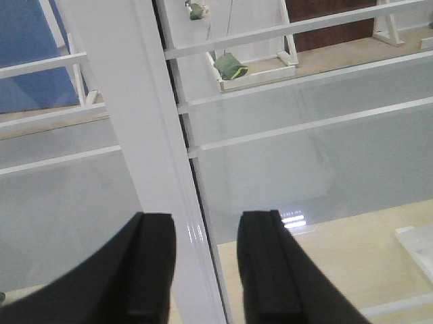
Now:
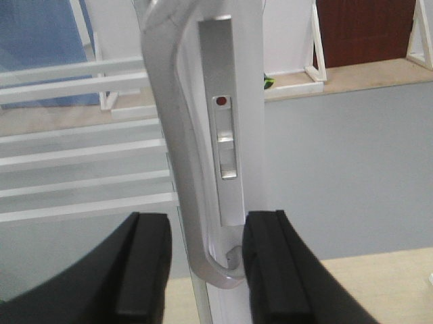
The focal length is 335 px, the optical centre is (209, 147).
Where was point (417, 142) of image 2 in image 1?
[383, 114]
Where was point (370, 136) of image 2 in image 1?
[340, 112]
